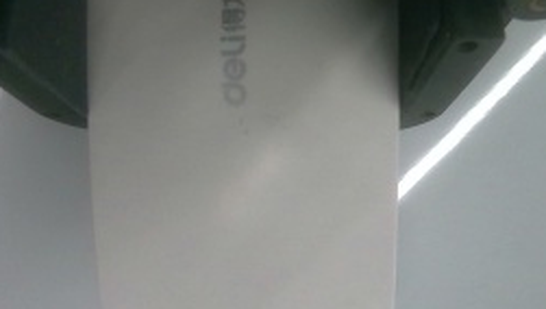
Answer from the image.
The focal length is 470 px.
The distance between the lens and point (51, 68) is 8.2 cm.
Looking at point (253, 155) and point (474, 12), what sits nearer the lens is point (474, 12).
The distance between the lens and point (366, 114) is 9.0 cm.
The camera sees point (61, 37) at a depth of 8.4 cm.
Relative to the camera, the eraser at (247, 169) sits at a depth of 9.3 cm.
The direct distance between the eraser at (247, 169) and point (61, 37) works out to 4.1 cm.
